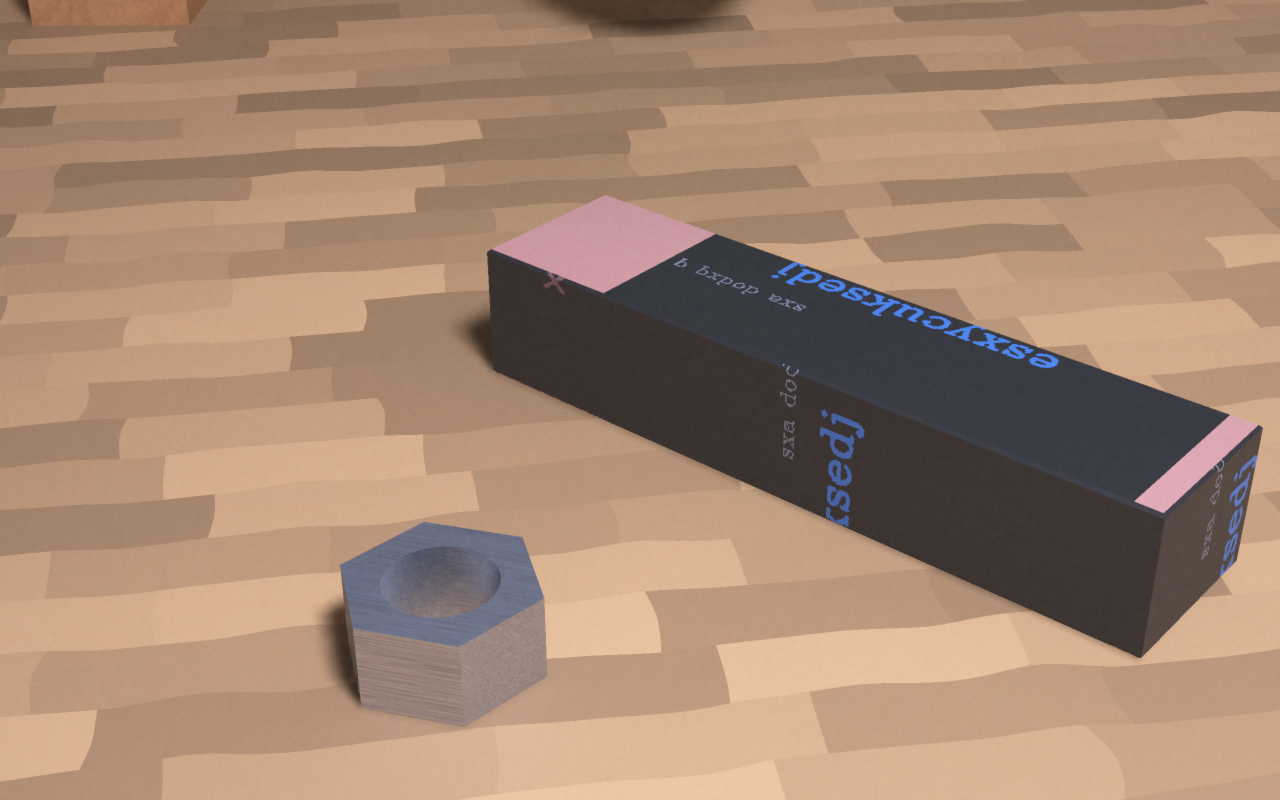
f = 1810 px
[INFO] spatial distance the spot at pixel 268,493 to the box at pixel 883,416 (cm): 14.8
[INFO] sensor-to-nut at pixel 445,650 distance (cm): 35.2
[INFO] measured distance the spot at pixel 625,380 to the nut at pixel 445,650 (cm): 11.7
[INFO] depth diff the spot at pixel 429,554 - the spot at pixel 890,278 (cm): -15.2
